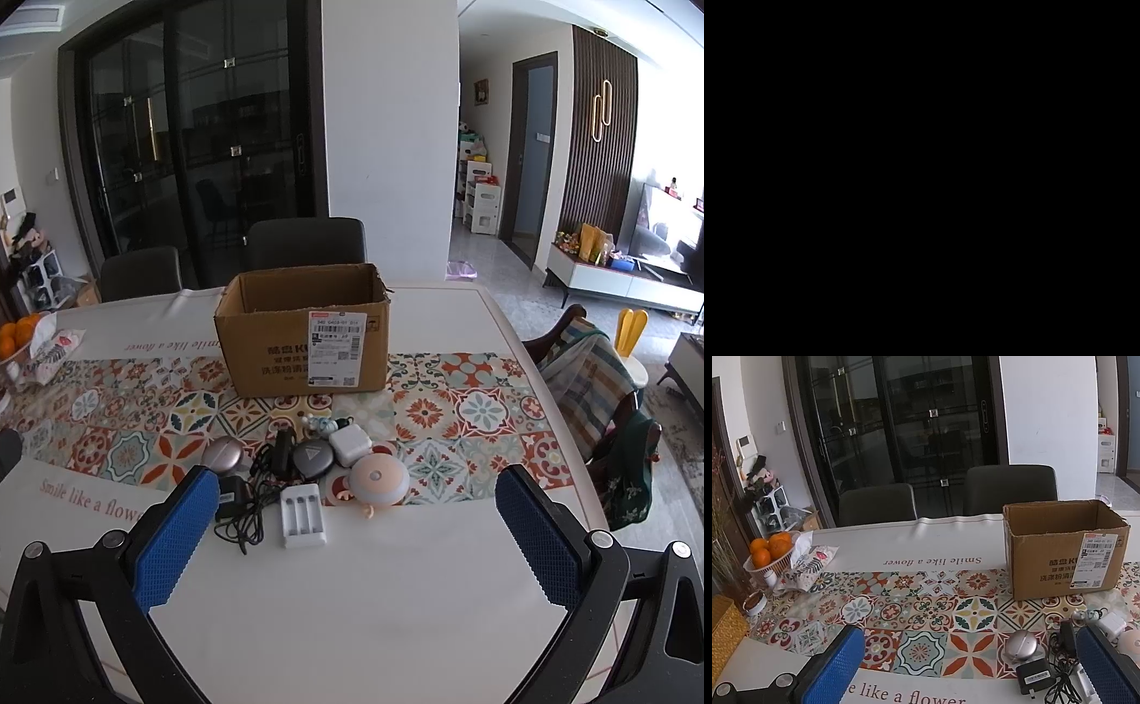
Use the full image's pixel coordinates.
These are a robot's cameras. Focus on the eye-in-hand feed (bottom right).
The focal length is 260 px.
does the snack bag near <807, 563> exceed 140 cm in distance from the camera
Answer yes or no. no
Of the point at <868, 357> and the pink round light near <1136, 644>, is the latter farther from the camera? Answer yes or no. no
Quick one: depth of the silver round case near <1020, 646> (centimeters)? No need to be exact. 36 cm
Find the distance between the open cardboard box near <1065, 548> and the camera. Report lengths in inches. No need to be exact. 16 in
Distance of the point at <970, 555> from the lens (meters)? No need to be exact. 0.66 m
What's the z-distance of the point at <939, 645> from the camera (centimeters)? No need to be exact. 43 cm
